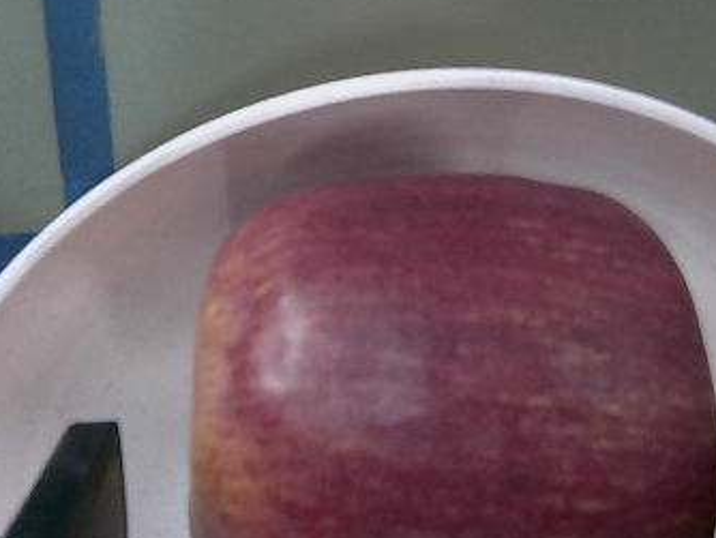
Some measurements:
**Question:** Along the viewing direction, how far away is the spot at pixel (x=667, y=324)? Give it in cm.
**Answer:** Roughly 12.7 cm.

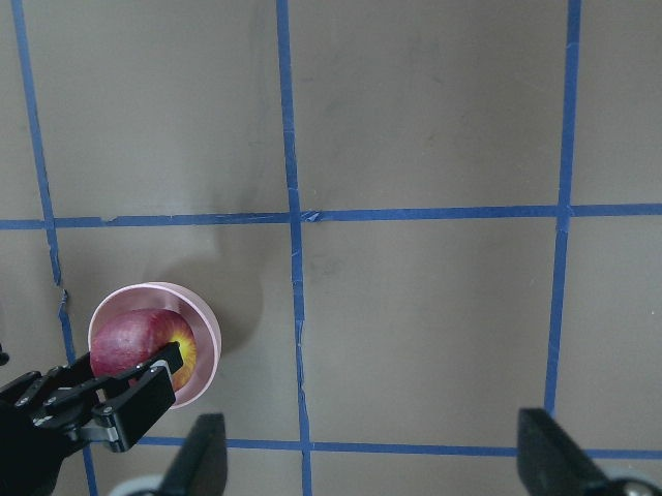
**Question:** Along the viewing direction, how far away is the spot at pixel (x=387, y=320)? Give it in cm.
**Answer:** Roughly 45.3 cm.

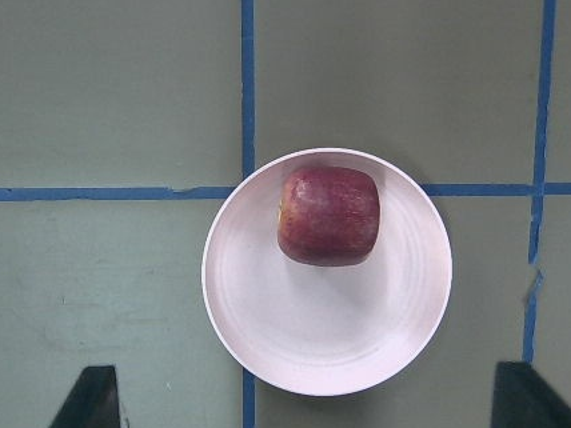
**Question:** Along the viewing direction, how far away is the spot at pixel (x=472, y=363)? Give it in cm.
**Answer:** Roughly 54.0 cm.

